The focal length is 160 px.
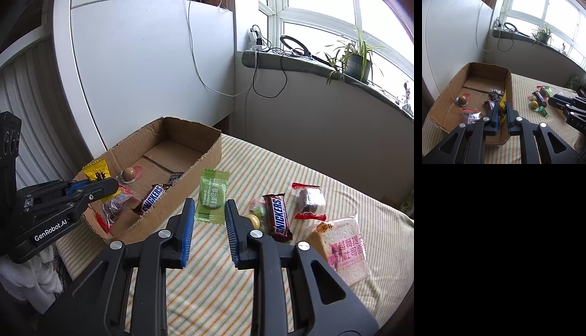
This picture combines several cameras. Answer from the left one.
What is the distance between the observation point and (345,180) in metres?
0.535

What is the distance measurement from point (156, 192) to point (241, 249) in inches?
7.51

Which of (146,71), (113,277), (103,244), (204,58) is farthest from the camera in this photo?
(204,58)

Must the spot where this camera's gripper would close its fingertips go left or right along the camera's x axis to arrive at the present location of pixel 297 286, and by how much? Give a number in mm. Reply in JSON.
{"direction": "right", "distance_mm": 39}

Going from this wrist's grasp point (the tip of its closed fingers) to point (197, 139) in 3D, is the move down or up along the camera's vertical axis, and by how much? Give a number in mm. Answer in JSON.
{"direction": "up", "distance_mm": 85}

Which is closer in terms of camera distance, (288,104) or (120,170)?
(120,170)

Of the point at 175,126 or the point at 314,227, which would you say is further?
the point at 175,126

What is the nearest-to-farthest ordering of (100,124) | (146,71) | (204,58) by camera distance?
(100,124)
(146,71)
(204,58)

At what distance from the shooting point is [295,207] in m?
0.226

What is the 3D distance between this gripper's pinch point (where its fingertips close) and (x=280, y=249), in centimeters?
7.3

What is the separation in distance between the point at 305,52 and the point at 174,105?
3.472 feet

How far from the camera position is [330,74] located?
0.360 metres

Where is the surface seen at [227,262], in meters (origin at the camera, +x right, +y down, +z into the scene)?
(0.025, 0.126, 0.173)

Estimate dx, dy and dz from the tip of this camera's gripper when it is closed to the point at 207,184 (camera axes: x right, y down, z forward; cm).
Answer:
(-0.1, -1.9, 0.1)

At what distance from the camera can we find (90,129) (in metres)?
0.265

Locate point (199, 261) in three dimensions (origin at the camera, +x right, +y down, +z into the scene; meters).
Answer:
(-0.011, 0.124, 0.175)

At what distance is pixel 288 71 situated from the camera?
0.491 m

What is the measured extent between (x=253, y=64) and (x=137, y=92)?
48.4 centimetres

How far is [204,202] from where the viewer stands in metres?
0.122

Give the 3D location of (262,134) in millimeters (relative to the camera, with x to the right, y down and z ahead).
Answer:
(261, -137, 725)

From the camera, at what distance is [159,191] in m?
0.237

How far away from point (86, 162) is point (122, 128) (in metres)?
0.189

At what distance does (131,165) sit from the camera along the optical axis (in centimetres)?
31.6

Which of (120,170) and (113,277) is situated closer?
(113,277)

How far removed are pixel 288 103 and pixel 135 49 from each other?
1.891ft

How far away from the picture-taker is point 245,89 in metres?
0.650

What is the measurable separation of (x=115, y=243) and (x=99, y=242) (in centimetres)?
19.4
